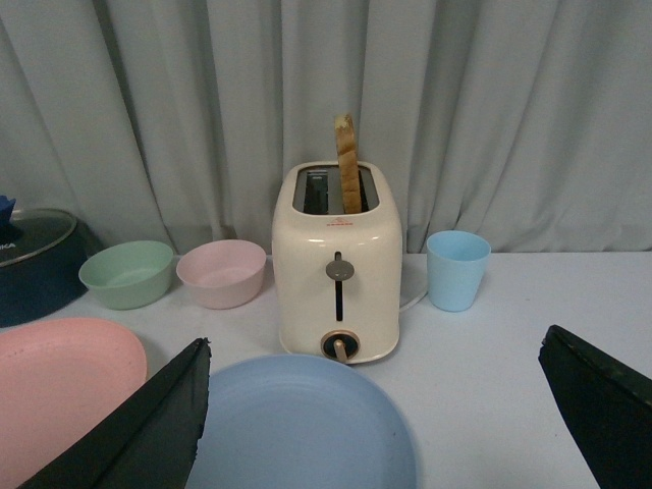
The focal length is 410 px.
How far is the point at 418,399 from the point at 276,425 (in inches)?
5.51

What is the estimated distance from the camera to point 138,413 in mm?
72

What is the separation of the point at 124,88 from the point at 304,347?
0.38 metres

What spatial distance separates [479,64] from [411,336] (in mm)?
322

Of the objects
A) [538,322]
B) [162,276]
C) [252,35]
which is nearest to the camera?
[252,35]

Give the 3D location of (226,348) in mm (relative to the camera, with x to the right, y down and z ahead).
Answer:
(-114, 114, 464)

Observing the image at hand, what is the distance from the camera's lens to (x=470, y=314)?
0.51 m

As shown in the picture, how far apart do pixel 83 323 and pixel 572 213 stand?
0.66 meters

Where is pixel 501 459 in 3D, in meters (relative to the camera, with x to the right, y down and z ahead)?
(0.150, 0.181, 0.344)

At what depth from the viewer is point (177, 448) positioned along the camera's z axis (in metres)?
0.08

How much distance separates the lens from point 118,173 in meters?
0.54

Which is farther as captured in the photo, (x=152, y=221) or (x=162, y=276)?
(x=152, y=221)

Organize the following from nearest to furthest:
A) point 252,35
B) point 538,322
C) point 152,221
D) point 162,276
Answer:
point 252,35, point 538,322, point 162,276, point 152,221

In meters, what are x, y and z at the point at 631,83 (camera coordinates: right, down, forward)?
(0.357, -0.195, 0.471)

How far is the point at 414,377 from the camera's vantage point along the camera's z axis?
0.42 metres

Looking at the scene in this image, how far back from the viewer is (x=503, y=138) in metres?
0.51

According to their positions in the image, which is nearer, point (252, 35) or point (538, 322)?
point (252, 35)

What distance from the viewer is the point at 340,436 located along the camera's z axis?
1.165ft

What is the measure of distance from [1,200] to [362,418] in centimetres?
52.2

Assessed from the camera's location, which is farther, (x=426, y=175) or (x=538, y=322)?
(x=426, y=175)

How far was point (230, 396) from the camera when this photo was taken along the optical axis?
0.39 m

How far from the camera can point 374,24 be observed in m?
0.43

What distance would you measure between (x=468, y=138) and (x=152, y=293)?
1.479ft
